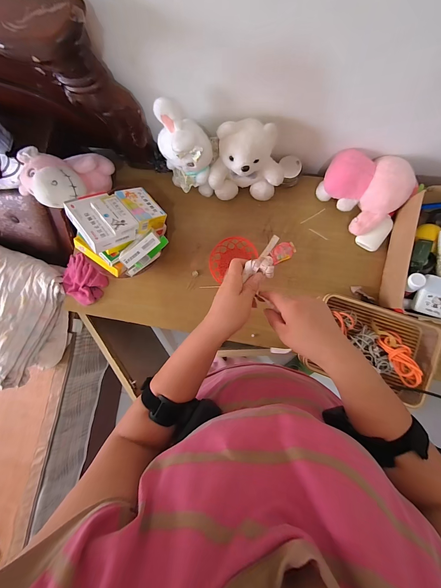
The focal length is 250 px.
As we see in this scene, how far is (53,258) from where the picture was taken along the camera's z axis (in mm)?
820

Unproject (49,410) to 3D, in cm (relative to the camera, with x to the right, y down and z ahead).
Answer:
(-62.6, 42.6, 91.7)

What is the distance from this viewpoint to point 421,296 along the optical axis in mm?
566

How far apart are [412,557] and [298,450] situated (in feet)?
0.328

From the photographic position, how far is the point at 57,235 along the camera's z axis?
2.578 ft

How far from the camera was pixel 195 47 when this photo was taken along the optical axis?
453 mm

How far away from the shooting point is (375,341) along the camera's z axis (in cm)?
63.2

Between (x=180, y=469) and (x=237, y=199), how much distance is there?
0.662 meters

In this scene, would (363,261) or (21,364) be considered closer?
(363,261)

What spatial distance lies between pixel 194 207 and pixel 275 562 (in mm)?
743

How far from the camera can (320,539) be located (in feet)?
0.611

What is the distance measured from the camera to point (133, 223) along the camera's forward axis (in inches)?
23.69

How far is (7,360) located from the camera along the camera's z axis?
774mm

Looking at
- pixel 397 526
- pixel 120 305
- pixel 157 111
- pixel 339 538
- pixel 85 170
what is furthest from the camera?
pixel 120 305

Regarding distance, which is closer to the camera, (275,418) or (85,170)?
(275,418)

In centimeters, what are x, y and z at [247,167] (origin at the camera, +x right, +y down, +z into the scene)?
(6.2, -29.3, 58.3)

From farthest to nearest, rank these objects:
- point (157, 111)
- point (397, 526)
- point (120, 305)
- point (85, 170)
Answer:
point (120, 305) → point (85, 170) → point (157, 111) → point (397, 526)

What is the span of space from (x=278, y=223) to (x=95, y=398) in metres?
1.033

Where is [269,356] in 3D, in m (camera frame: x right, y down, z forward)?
(0.229, 0.292, 1.167)

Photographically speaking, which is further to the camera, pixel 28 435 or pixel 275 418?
pixel 28 435

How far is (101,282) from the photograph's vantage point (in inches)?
30.01

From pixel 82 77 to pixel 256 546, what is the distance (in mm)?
714

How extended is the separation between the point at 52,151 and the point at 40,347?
0.612 meters
